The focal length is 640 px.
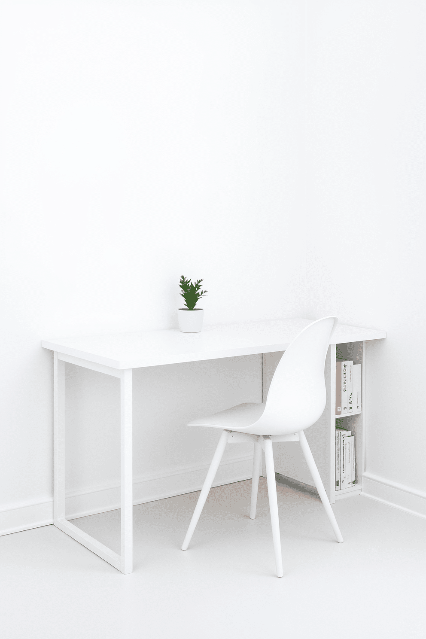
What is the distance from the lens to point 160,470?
269 centimetres

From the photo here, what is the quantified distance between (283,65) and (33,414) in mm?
1880

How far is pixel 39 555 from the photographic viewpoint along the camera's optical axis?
84.7 inches

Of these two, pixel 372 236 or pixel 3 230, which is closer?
pixel 3 230

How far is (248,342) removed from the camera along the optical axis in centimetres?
233

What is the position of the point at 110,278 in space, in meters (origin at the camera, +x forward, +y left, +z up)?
(2.50, 0.40, 0.16)

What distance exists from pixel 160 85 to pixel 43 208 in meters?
0.71

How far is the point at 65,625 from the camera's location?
1740 millimetres

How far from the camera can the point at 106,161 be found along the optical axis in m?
2.45

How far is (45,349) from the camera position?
2375 mm

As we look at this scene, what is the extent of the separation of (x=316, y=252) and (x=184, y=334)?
87 centimetres

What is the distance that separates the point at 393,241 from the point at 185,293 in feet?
2.85

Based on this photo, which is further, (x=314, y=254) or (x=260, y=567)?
(x=314, y=254)

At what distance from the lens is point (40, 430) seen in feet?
7.83

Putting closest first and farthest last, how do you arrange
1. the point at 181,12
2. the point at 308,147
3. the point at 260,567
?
the point at 260,567, the point at 181,12, the point at 308,147

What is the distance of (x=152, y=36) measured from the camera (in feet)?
8.26

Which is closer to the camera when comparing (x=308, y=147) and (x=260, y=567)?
(x=260, y=567)

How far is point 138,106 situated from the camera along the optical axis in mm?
2510

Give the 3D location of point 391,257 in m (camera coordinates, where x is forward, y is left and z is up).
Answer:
(2.63, -0.73, 0.25)

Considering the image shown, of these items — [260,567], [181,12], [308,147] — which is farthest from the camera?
[308,147]

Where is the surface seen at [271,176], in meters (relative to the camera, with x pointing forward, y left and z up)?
(2.94, -0.27, 0.65)

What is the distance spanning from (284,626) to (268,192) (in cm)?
185

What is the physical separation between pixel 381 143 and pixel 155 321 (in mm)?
1178
